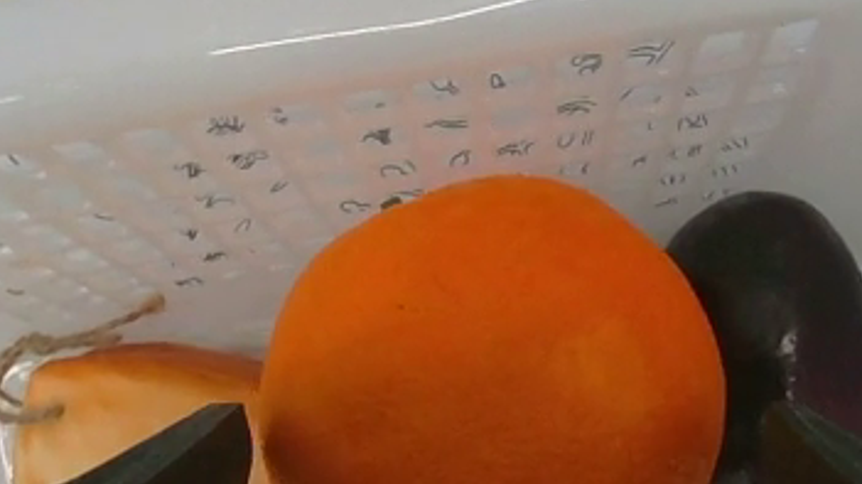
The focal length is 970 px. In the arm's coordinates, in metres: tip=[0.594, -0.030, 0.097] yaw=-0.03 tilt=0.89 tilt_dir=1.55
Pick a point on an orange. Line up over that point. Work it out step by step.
Orange: at (492, 391)
Where the gripper would land: (502, 427)
Error right in the image: about -0.001 m
Error up in the image: about 0.006 m
Image right, in the arm's axes = (cos(yaw), sin(yaw)) = (cos(-0.03), sin(-0.03)) = (1.000, -0.030)
Image up, in the arm's axes = (-sin(yaw), cos(yaw)) = (0.030, 1.000)
Move = error right * image right + error up * image up = -0.001 * (1.000, -0.030) + 0.006 * (0.030, 1.000) = (-0.001, 0.006) m
Goal = tip + move = (0.594, -0.030) + (-0.001, 0.006) = (0.593, -0.024) m
Distance to move = sqrt((-0.001)^2 + 0.006^2) = 0.006 m
Lined up before the move (within 0.02 m)? 0.006 < 0.02, so yes
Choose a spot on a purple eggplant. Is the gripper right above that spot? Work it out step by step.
Purple eggplant: at (774, 278)
Where the gripper would land: (502, 427)
Error right in the image: about 0.049 m
Error up in the image: about 0.024 m
Image right, in the arm's axes = (cos(yaw), sin(yaw)) = (cos(-0.03), sin(-0.03)) = (1.000, -0.030)
Image up, in the arm's axes = (-sin(yaw), cos(yaw)) = (0.030, 1.000)
Move = error right * image right + error up * image up = 0.049 * (1.000, -0.030) + 0.024 * (0.030, 1.000) = (0.050, 0.023) m
Goal = tip + move = (0.594, -0.030) + (0.050, 0.023) = (0.644, -0.007) m
Distance to move = sqrt(0.050^2 + 0.023^2) = 0.055 m
Lined up (within 0.02 m)? 0.055 >= 0.02, so no
